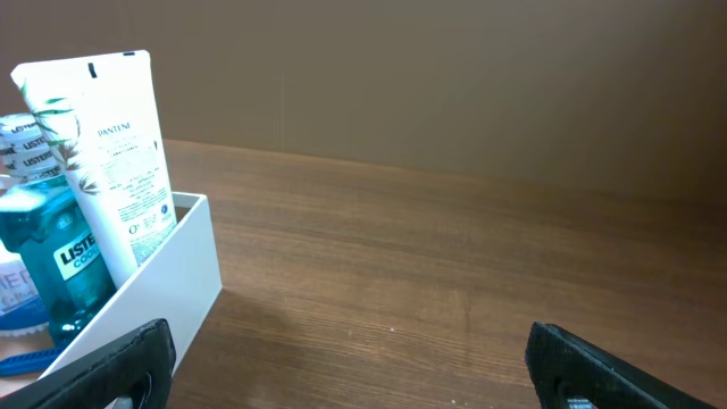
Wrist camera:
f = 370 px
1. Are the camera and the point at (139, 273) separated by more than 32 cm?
no
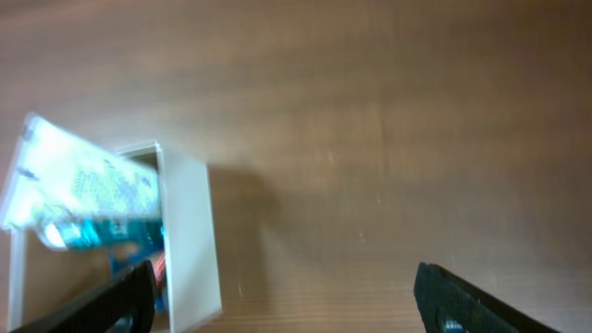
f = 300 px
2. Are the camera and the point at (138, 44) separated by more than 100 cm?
no
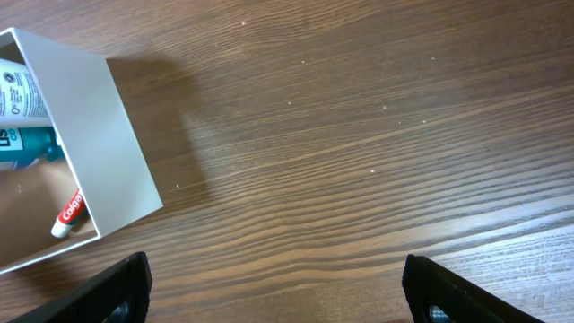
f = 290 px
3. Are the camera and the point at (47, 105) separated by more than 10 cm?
yes
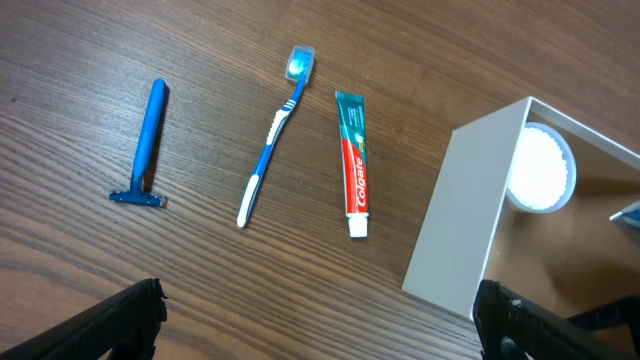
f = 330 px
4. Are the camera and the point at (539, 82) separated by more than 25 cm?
yes
